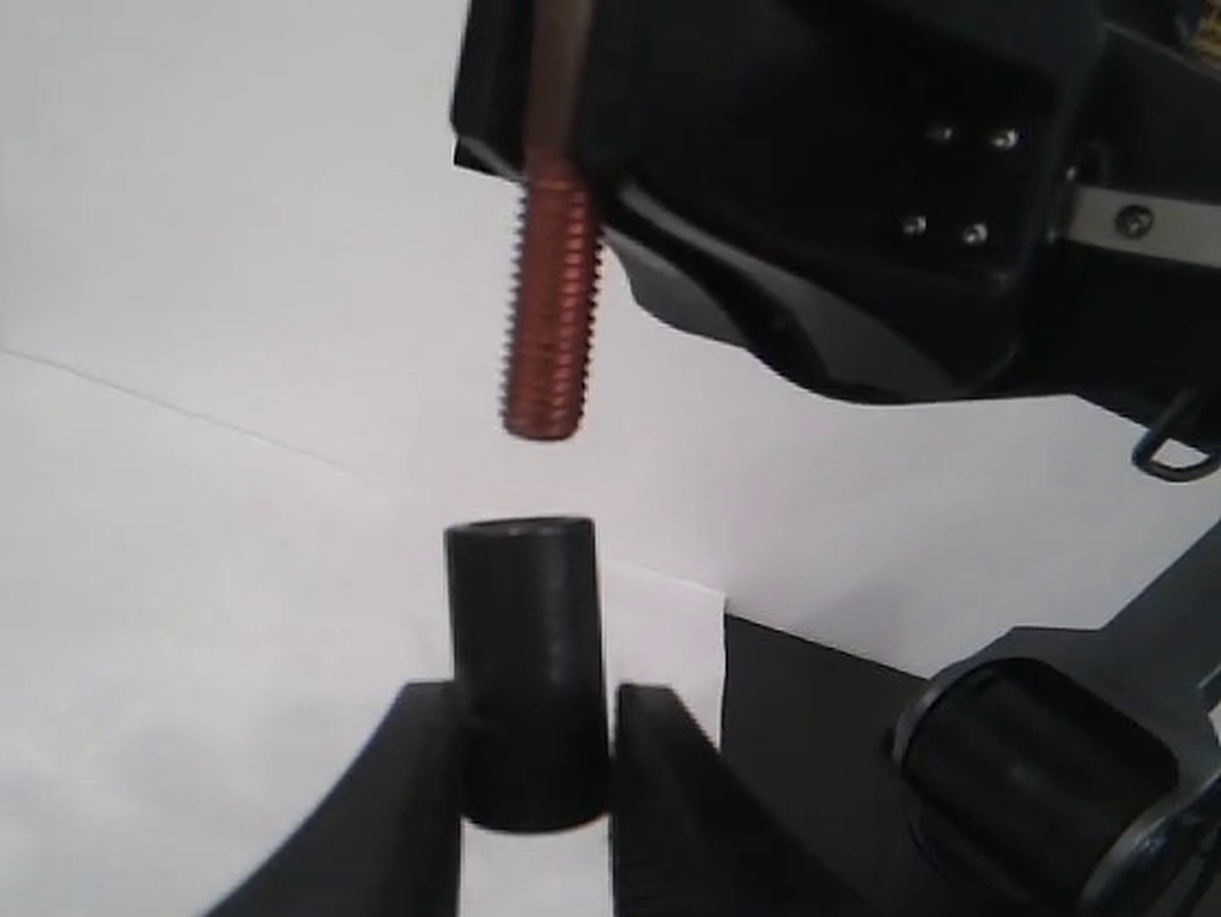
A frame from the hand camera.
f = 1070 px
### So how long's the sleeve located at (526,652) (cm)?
Around 3.3 centimetres, longest side.

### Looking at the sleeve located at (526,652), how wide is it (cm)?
1.7 centimetres wide.

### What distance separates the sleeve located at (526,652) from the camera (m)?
The camera is 0.115 metres from the sleeve located at (526,652).

